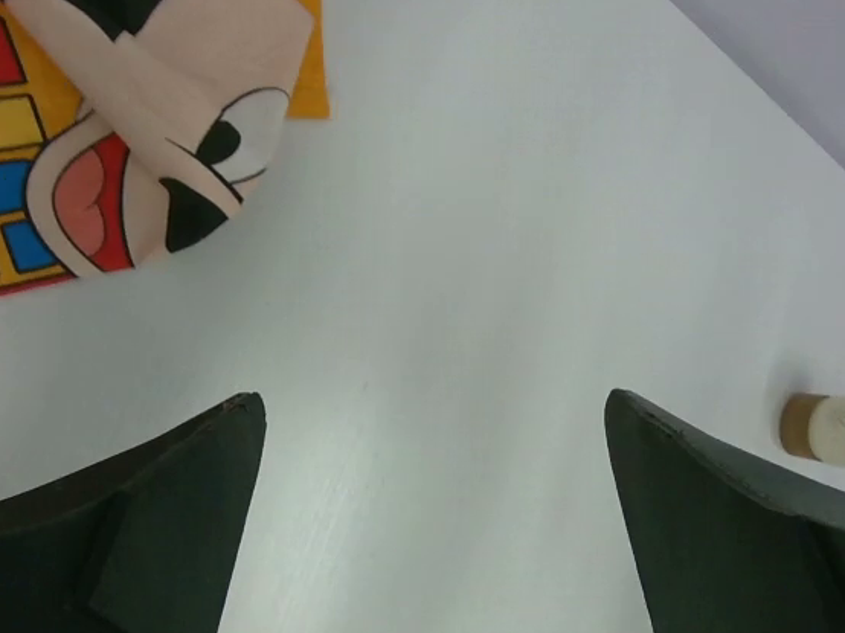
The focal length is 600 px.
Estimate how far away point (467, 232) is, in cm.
44.2
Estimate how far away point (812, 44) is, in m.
0.541
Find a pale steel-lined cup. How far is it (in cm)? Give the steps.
Location: (839, 432)
Opposite edges: (835, 464), (838, 397)
Size in the image = sqrt((838 - 835)**2 + (464 - 397)**2) = 67 px
Physical size ~ 6.6 cm
Distance = focal length * physical size / size in the image = 600 * 6.6 / 67 = 59.1 cm
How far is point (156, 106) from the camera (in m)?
0.302
